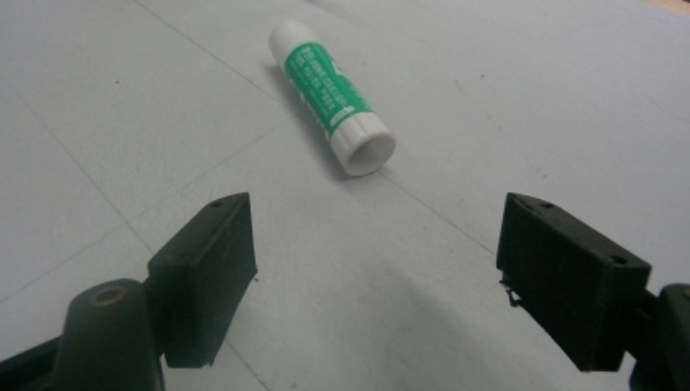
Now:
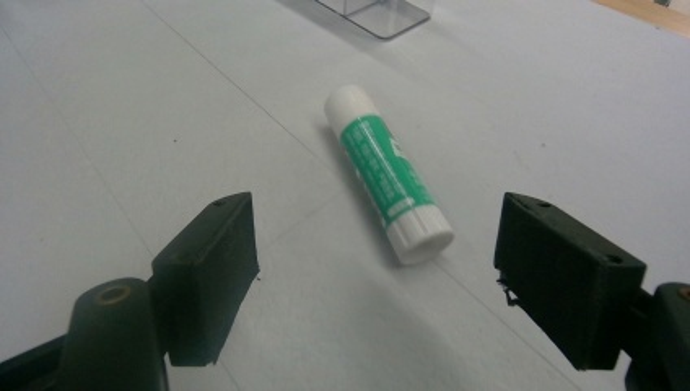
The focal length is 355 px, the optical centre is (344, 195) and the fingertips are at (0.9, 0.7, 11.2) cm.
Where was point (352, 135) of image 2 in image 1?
[294, 61]
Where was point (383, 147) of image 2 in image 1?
[324, 67]
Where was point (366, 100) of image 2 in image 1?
[308, 31]
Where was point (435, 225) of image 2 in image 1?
[373, 127]
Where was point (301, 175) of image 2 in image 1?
[249, 107]
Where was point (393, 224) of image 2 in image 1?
[335, 132]
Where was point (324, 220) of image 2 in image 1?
[272, 144]
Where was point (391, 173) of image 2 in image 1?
[332, 87]
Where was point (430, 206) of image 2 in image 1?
[369, 113]
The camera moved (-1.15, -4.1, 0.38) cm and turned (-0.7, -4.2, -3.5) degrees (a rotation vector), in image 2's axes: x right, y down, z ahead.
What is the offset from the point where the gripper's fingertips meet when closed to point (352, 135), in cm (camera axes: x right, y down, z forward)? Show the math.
Match in image 1: (294, 61)
Lens distortion: small
Without the rotation = (294, 61) rotated by (0.7, 4.2, 3.5) degrees = (328, 55)
Parallax in y = 55 - 135 = -80 px
Pixels from centre = 55 - 195 = -140 px
Depth = (focal length * move down - pixels from centre * move ahead) / parallax = (355 * (-4.1) - (-140) * 0.38) / (-80) = (-1455.5 - (-53.2)) / (-80) = -1402.3 / (-80) = 17.5 cm
Right of the camera = (x - centre x) * depth / focal length = (352 - 344) * 17.5 / 355 = 0.4 cm
Down from the camera = (y - centre y) * depth / focal length = (135 - 195) * 17.5 / 355 = -3.0 cm
From the fingertips = (right, down, depth) - fingertips = (0.4, -3.0, 17.5) - (0.9, 0.7, 11.2) = (-0.5, -3.7, 6.3) cm
Is that point where the fingertips would close? no
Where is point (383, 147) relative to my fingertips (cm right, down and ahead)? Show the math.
Match in image 1: (324, 67)
Lens distortion: small
Without the rotation = (324, 67) rotated by (0.7, 4.2, 3.5) degrees = (358, 62)
Parallax in y = 62 - 147 = -85 px
Pixels from centre = 62 - 195 = -133 px
Depth = (focal length * move down - pixels from centre * move ahead) / parallax = (355 * (-4.1) - (-133) * 0.38) / (-85) = (-1455.5 - (-50.54)) / (-85) = -1404.96 / (-85) = 16.5 cm
Right of the camera = (x - centre x) * depth / focal length = (383 - 344) * 16.5 / 355 = 1.8 cm
Down from the camera = (y - centre y) * depth / focal length = (147 - 195) * 16.5 / 355 = -2.2 cm
From the fingertips = (right, down, depth) - fingertips = (1.8, -2.2, 16.5) - (0.9, 0.7, 11.2) = (0.9, -2.9, 5.3) cm
Is that point where the fingertips would close? no
